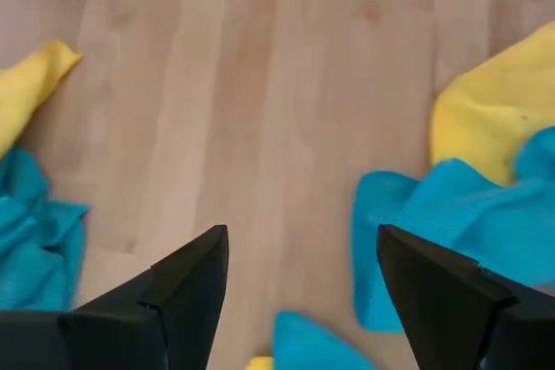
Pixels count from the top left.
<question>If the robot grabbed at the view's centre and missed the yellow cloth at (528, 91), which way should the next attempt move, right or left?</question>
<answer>Right</answer>
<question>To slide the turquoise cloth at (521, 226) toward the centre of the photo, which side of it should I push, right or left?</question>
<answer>Right</answer>
